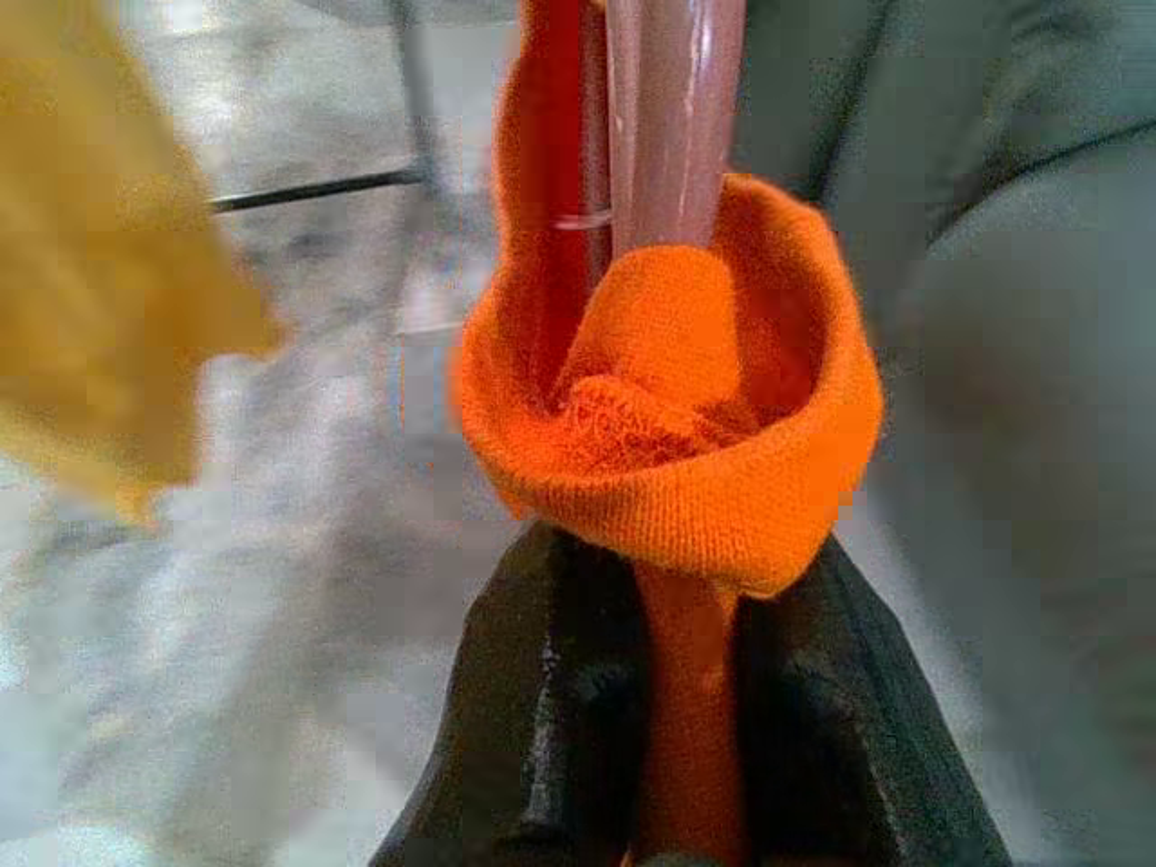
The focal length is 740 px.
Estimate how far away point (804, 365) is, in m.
0.069
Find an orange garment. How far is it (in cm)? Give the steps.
Position in the image: (683, 416)
Edge pixels: (459, 404), (860, 472)
Apparent span = √((860 - 459)² + (472 - 404)²) = 407 px
True span ≈ 3.7 cm
Depth = focal length · true span / apparent span = 740 · 3.7 / 407 = 6.7 cm
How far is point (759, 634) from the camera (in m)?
0.064
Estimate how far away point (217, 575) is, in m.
0.730
